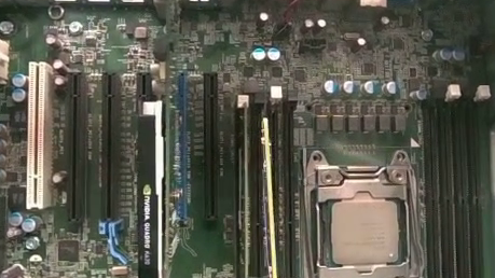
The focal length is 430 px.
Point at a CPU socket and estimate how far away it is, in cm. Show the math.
Position in the image: (361, 246)
Edge pixels: (304, 232), (420, 226)
Span in the image = sqrt((420 - 304)^2 + (232 - 226)^2) = 116 px
Actual span: about 7.6 cm
Depth = focal length * actual span / span in the image = 430 * 7.6 / 116 = 28.2 cm
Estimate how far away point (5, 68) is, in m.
0.26
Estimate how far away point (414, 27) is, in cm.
28.6
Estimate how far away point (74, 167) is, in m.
0.25
